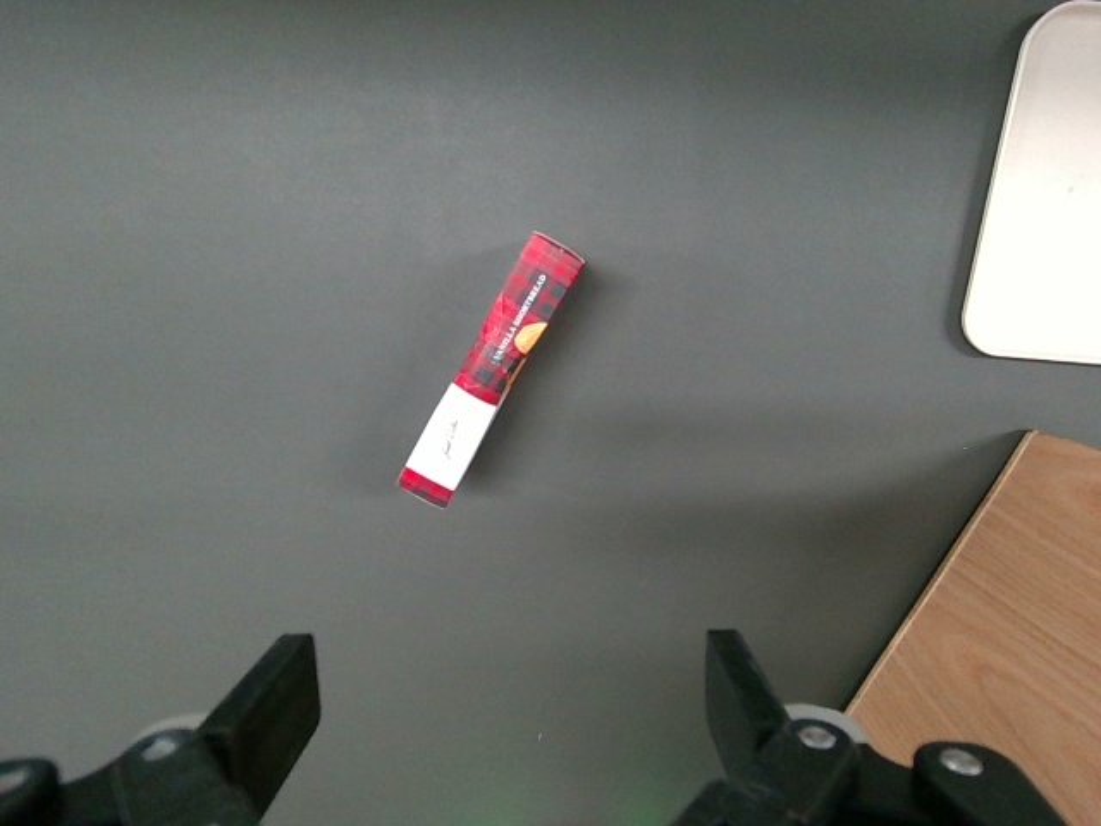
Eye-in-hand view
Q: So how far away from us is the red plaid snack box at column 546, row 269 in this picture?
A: The red plaid snack box at column 546, row 269 appears at a camera distance of 44.5 cm.
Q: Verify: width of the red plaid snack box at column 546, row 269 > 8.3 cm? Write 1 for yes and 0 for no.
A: 0
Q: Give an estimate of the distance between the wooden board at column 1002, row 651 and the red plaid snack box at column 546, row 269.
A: The real-world distance between the wooden board at column 1002, row 651 and the red plaid snack box at column 546, row 269 is approximately 44.2 cm.
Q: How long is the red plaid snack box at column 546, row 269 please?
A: Taking its longest dimension, the red plaid snack box at column 546, row 269 measures about 21.4 cm.
